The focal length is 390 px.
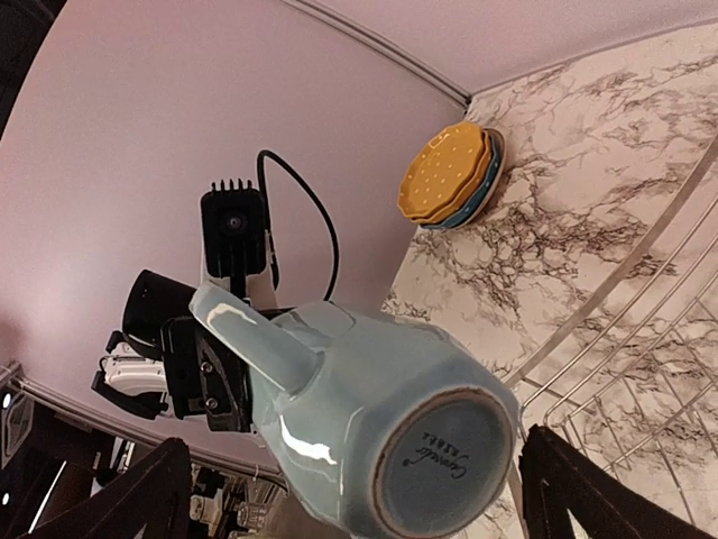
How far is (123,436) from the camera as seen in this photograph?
722mm

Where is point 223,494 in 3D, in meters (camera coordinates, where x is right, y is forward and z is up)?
(-0.451, 1.171, -0.816)

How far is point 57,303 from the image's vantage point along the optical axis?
0.649 meters

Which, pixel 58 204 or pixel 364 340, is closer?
pixel 364 340

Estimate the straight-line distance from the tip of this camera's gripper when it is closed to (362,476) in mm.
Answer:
13

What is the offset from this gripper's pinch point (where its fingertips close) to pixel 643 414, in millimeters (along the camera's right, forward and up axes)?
(244, 148, -72)

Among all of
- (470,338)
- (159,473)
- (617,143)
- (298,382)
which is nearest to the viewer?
(159,473)

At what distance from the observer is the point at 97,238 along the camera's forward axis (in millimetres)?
662

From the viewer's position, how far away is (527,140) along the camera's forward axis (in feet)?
1.760

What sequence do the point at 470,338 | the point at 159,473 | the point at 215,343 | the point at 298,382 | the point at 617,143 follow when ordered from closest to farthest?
the point at 159,473
the point at 298,382
the point at 215,343
the point at 617,143
the point at 470,338

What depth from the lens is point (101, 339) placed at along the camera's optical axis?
0.687 m

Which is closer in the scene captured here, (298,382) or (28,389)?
(298,382)

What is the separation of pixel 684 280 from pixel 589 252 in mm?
125

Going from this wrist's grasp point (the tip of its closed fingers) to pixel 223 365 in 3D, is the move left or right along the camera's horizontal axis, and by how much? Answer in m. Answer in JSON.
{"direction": "left", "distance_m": 0.066}

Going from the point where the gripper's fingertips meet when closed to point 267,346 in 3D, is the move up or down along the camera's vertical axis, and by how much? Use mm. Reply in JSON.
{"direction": "up", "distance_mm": 28}

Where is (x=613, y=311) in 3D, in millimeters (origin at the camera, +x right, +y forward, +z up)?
(254, 312, -43)

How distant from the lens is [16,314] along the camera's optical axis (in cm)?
61.8

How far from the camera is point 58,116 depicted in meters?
0.596

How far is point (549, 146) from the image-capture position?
0.484m

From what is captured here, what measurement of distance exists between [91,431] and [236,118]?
875 millimetres

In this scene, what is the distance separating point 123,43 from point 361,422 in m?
0.866

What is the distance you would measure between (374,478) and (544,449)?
4.3 centimetres

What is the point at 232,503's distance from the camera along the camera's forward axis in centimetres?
116.9

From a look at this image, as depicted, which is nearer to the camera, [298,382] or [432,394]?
[432,394]

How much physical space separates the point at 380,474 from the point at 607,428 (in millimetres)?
303

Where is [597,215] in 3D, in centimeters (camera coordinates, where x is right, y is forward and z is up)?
(27.7, 37.0, 5.8)

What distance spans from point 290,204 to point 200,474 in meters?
1.013
